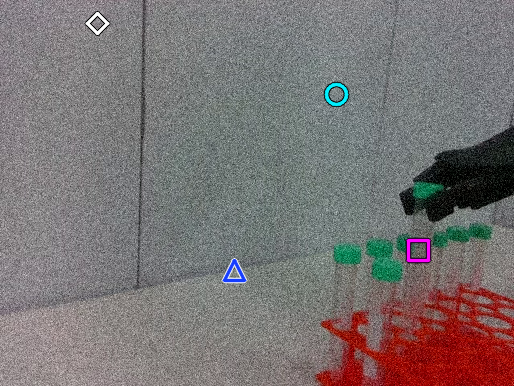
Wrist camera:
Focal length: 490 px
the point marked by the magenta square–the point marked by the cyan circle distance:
35.8 cm
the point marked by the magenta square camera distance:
37.2 cm
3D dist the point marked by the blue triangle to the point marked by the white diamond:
33.3 cm
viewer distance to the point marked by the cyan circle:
68.1 cm
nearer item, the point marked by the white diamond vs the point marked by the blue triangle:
The point marked by the white diamond
